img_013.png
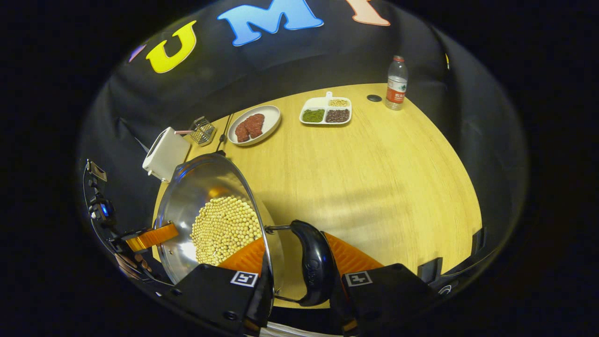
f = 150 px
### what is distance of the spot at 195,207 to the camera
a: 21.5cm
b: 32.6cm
a

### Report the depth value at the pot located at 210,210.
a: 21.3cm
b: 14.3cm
a

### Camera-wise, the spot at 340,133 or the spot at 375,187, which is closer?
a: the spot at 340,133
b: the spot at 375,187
b

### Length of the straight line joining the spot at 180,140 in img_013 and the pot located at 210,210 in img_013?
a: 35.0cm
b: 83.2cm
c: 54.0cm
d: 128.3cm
c

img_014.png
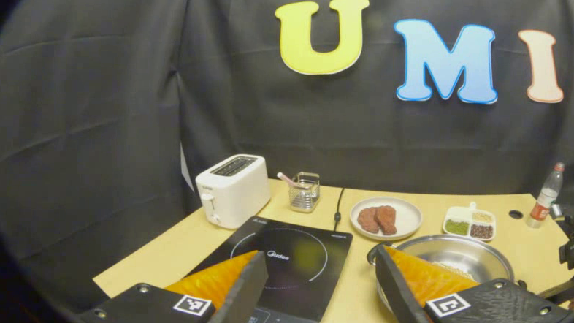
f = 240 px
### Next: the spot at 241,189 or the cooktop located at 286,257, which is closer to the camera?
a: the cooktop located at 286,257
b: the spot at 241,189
a

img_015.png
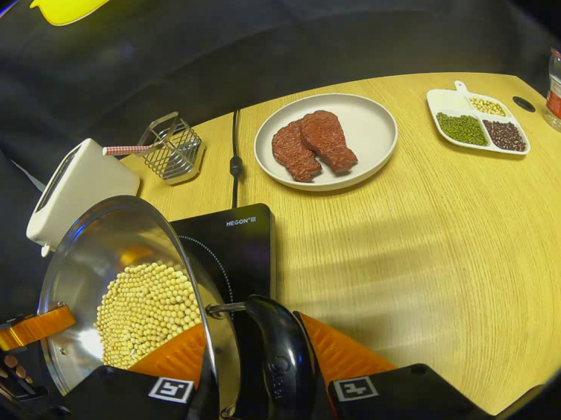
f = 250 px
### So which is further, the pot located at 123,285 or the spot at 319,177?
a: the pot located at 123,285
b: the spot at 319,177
b

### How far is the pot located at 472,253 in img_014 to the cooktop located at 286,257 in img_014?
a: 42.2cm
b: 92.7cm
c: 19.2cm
a

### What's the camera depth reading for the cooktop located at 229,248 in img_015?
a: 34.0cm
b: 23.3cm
b

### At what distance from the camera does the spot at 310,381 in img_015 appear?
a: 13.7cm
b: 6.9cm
b

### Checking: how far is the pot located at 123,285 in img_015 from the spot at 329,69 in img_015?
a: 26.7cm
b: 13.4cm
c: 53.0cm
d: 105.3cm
c

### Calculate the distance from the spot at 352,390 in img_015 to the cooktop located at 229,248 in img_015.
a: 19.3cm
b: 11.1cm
a

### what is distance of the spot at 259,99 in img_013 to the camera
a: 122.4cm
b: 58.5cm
b

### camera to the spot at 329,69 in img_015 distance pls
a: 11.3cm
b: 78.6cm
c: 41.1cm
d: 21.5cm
c

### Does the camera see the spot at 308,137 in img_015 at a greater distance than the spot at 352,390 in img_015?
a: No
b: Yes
b

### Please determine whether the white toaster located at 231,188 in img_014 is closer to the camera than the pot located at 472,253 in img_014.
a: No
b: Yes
a

